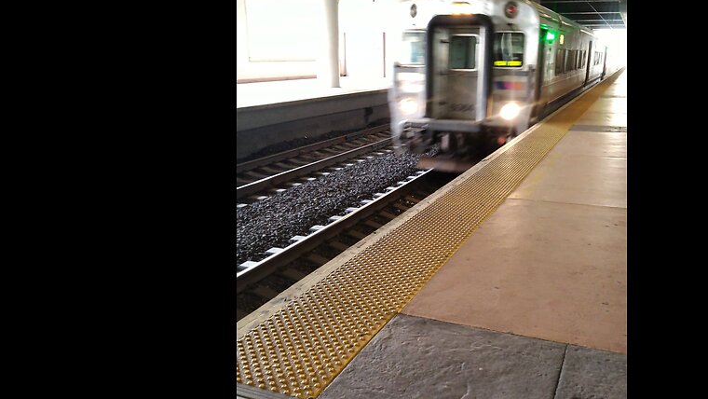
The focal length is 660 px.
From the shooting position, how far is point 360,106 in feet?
48.7

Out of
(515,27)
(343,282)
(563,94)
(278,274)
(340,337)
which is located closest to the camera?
(340,337)

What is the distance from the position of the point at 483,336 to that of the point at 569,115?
33.8 ft

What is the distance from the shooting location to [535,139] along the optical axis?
354 inches

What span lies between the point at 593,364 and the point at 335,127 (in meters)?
11.5

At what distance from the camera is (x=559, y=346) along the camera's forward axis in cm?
286

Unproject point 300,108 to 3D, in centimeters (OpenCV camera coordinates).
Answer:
(-97, -166, 1239)

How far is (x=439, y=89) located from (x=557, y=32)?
2984 millimetres

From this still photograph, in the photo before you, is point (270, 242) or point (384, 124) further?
point (384, 124)

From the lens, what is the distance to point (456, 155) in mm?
10517

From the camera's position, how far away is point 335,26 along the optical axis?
16485mm

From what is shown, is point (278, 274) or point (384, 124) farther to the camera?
point (384, 124)

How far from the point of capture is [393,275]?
3.78 meters

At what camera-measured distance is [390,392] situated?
8.34 feet

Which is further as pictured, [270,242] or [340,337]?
[270,242]

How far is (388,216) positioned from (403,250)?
9.16ft

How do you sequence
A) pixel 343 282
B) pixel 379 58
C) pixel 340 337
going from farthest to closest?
pixel 379 58
pixel 343 282
pixel 340 337

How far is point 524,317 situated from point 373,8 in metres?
20.3

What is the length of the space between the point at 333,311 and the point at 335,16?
14115mm

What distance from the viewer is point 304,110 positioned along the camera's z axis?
41.1 feet

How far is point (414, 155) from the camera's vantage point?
35.3 feet

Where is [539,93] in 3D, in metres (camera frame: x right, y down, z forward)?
(3.09, -1.77, 10.84)

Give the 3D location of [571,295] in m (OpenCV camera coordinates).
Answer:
(1.17, 0.52, 3.46)
